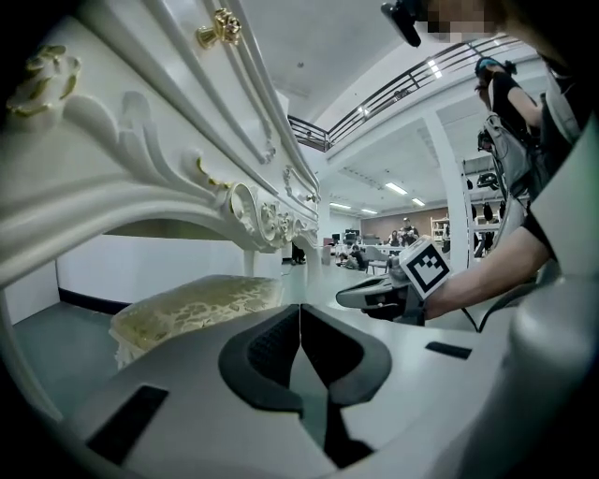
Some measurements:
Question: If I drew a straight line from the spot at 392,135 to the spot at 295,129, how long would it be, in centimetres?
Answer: 214.0 cm

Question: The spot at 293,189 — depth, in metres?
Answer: 0.305 m

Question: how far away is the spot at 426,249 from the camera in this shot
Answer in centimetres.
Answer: 16.9 cm

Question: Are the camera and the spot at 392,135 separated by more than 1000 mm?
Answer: Yes

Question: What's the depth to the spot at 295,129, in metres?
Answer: 2.901 m

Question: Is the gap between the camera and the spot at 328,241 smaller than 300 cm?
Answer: No

